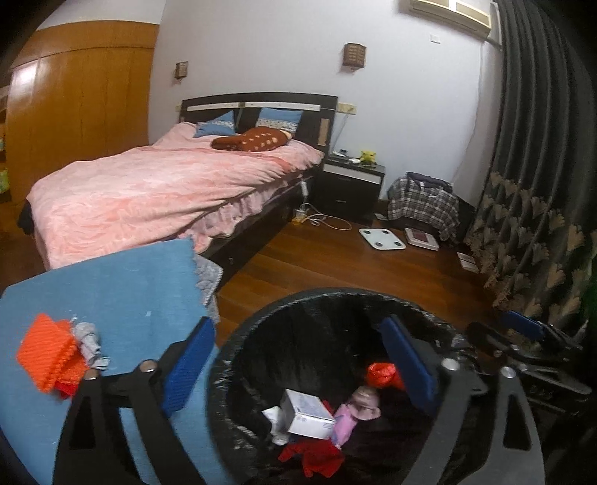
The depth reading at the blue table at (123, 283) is 31.5 cm.
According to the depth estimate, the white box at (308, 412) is 23.9 cm from the camera.
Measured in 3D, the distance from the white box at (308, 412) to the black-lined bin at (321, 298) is 16.6 cm.
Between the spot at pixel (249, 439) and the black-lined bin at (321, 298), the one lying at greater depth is the black-lined bin at (321, 298).
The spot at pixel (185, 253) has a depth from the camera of 41.3 cm.
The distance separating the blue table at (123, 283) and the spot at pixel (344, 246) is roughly 134.0 cm.
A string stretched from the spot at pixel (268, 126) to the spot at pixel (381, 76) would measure 112.6 cm.
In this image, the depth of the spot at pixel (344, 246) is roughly 150.0 cm.
